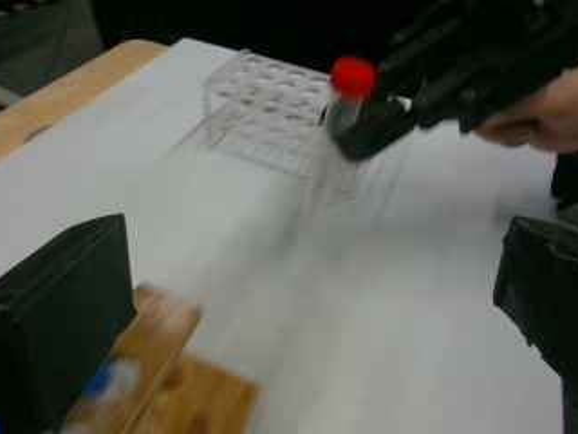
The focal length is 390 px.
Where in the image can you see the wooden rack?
(183, 380)

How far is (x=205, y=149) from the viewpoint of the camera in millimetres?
400

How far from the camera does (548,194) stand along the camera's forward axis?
1.286 feet

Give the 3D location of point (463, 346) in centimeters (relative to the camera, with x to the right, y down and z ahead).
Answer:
(12.2, 9.0, 27.7)

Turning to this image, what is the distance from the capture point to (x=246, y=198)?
0.358 meters

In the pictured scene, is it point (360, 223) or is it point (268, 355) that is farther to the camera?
point (360, 223)

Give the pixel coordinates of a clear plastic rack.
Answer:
(273, 109)

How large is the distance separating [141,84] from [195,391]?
0.383 metres

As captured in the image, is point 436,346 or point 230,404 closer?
point 230,404

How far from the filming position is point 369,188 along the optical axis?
378mm

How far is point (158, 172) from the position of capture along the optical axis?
0.371 m

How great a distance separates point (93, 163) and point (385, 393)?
324 millimetres

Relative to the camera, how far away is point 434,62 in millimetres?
235

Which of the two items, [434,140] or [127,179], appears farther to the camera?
[434,140]

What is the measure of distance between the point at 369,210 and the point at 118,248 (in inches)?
11.81

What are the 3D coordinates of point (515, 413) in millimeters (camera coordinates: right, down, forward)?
(142, 123, 249)

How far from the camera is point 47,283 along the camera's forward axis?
0.198ft

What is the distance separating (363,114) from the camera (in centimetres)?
21.8

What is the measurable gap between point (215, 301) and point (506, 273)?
0.228 metres
